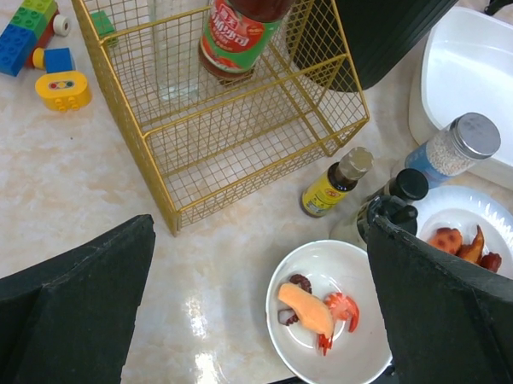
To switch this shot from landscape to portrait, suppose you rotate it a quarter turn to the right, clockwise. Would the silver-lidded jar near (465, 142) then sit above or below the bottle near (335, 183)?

below

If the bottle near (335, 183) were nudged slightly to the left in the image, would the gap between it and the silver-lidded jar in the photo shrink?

no

